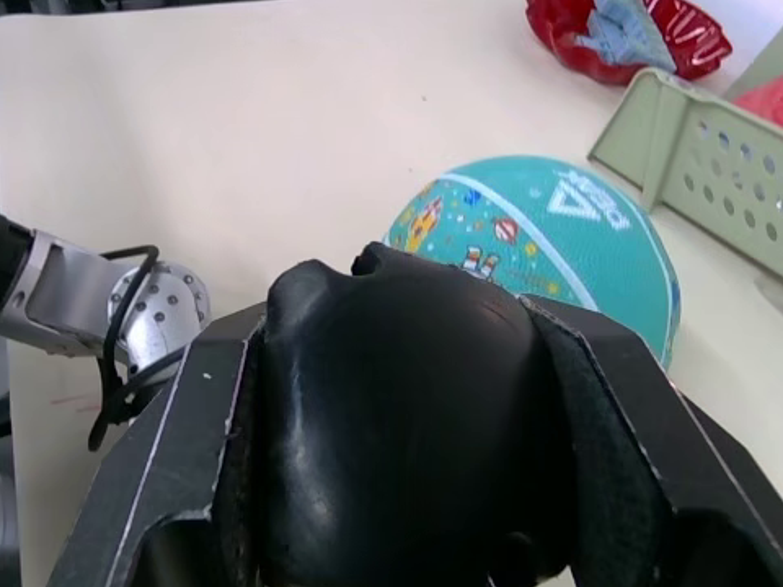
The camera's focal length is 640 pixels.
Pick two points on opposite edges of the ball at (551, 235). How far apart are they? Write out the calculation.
Physical size ≈ 14.2 cm
Opposite edges: (431, 183), (679, 292)
Size in the image = √((679 - 431)² + (292 - 183)²) = 271 px
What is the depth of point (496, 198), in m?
0.32
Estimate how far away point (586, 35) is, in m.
0.73
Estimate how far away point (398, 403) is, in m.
0.07
